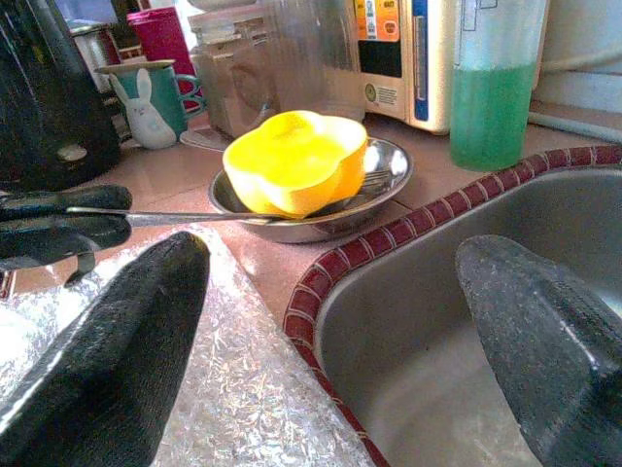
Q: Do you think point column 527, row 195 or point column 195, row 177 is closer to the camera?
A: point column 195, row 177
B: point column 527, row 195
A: B
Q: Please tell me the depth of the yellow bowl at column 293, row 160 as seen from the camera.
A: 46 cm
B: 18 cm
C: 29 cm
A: C
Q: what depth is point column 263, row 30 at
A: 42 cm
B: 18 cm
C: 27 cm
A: A
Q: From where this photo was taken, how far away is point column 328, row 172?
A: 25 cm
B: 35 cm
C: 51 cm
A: A
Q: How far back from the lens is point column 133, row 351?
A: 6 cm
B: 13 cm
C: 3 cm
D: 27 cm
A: A
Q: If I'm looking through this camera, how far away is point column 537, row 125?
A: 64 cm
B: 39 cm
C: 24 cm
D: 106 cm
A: B
